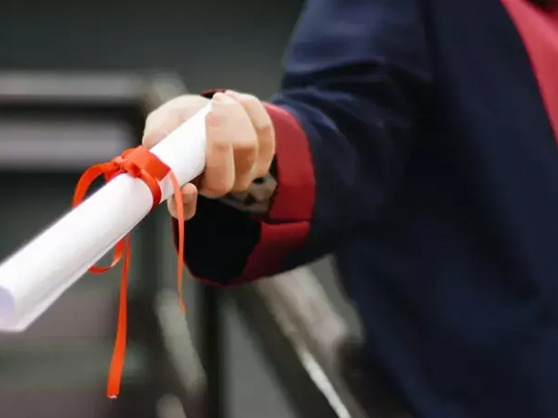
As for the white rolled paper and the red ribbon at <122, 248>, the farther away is the red ribbon.
